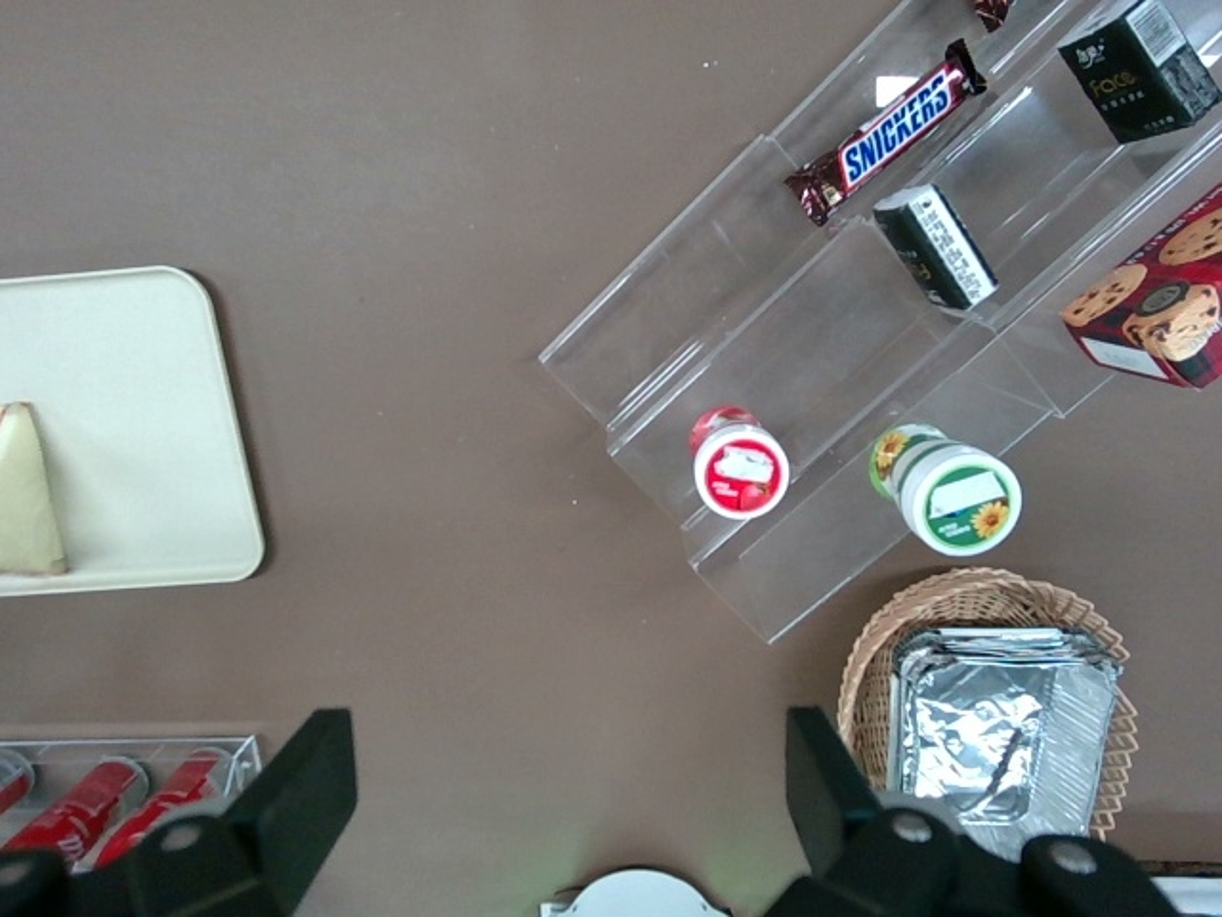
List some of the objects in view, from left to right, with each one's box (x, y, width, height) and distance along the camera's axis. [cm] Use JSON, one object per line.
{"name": "clear plastic bin", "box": [540, 0, 682, 640], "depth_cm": 56.9}
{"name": "white round container", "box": [691, 407, 99, 113], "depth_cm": 39.2}
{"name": "brown chocolate bar", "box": [785, 40, 202, 185], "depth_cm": 47.1}
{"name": "brown wicker basket", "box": [838, 567, 300, 272], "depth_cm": 60.1}
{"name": "white round container", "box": [871, 424, 151, 132], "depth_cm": 37.1}
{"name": "small black box", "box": [874, 185, 123, 124], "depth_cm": 40.8}

